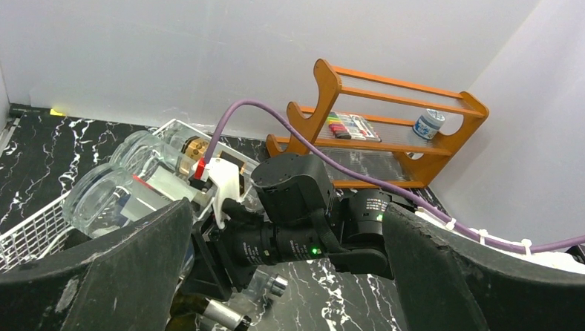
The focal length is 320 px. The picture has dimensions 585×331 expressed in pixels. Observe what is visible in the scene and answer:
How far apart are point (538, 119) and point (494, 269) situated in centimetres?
96.6

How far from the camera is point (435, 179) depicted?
3.580 feet

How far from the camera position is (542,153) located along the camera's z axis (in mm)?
806

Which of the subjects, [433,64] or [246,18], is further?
[433,64]

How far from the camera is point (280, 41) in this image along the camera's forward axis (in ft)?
2.509

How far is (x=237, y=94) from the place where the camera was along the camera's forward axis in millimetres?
830

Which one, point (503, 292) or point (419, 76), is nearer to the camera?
point (503, 292)

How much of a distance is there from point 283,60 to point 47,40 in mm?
498

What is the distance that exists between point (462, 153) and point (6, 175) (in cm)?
113.5

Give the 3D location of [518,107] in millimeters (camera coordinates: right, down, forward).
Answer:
(614, -158, 868)

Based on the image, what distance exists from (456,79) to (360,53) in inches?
14.18

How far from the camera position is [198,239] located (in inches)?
13.35

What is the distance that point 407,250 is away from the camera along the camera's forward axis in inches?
4.60

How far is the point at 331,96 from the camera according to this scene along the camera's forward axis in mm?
629

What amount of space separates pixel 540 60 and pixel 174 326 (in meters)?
1.036

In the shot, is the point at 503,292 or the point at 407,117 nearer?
the point at 503,292

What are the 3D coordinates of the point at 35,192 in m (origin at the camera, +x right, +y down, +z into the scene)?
(-0.454, 0.048, 0.557)

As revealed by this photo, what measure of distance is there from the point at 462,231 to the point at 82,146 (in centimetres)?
71.5

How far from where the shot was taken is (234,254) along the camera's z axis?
0.352 meters

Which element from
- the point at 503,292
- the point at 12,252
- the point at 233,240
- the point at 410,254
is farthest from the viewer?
the point at 12,252

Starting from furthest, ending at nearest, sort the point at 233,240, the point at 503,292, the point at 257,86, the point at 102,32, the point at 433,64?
the point at 433,64
the point at 257,86
the point at 102,32
the point at 233,240
the point at 503,292

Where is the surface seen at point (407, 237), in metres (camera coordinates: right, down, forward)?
(0.042, 0.026, 0.117)

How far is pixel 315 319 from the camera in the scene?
0.574 metres
